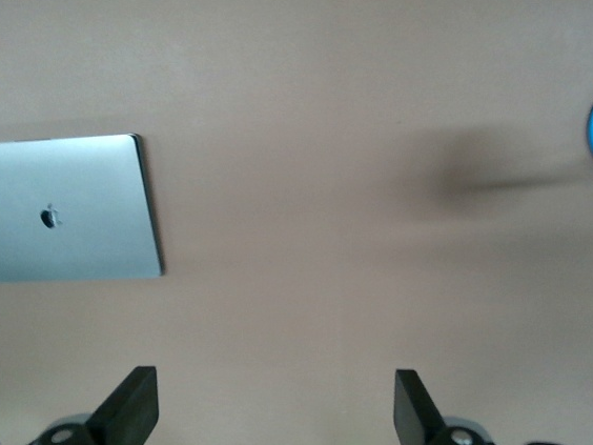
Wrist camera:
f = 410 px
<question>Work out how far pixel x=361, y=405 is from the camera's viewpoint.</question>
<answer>It's about 65.6 centimeters away.</answer>
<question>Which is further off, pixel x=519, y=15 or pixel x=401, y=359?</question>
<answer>My answer is pixel x=401, y=359.</answer>
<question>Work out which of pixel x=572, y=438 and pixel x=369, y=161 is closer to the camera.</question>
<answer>Pixel x=369, y=161 is closest.</answer>
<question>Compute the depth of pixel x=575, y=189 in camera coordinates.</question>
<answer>53.3 centimeters.</answer>
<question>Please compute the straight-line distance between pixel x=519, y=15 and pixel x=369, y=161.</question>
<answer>Straight line: 24.8 centimeters.</answer>
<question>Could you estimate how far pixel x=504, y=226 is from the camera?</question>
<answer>55.6 centimeters or so.</answer>
